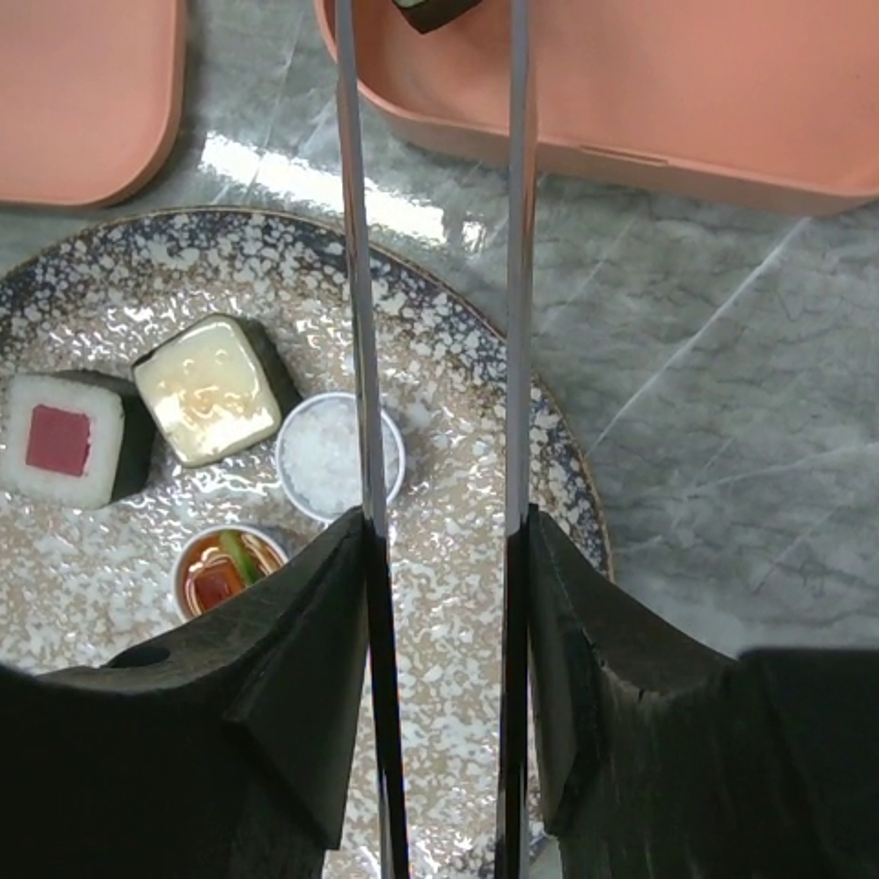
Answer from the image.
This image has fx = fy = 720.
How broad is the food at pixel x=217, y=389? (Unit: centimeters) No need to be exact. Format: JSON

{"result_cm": 4}

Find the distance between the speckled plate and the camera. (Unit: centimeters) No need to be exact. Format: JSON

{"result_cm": 27}

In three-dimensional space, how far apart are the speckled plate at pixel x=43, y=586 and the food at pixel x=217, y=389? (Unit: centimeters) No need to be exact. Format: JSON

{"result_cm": 11}

